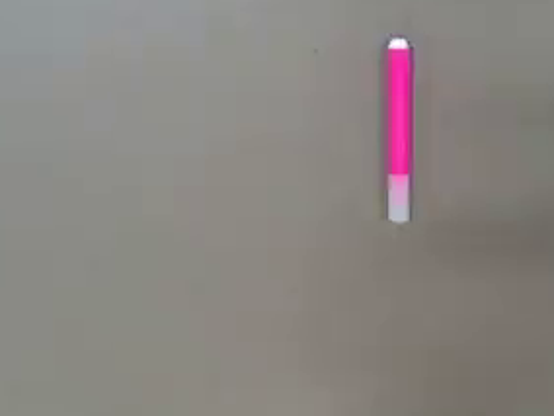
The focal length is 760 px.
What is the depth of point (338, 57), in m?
0.553
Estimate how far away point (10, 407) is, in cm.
62.9
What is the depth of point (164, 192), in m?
0.582
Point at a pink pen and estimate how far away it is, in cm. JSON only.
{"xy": [398, 131], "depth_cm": 55.7}
